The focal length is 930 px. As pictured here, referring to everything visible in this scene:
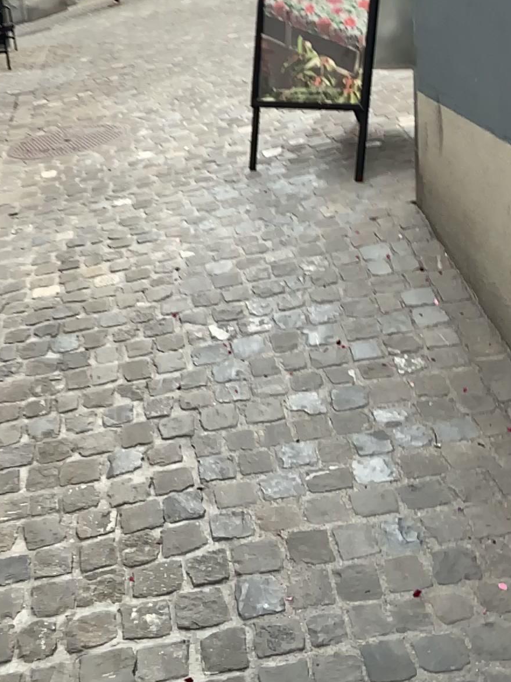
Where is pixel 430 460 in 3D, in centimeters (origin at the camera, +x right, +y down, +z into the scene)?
(40, 27, 220)

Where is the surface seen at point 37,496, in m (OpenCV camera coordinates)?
(-0.52, 0.37, 2.23)

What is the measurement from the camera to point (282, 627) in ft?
5.98

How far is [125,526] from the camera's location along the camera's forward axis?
2106 mm

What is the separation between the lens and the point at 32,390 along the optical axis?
103 inches

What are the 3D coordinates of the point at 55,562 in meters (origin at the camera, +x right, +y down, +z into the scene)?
(-0.43, 0.47, 2.03)

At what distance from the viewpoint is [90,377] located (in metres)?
2.64

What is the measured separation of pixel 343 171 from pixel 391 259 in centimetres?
83

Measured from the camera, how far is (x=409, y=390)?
2434 millimetres

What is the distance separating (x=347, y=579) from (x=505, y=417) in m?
0.64

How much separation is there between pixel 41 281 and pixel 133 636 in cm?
166

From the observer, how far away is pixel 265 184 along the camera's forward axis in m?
3.72

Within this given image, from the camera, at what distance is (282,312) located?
9.27 feet

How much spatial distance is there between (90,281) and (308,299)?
0.79 metres

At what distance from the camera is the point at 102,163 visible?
4365 mm

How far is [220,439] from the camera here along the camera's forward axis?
92.4 inches
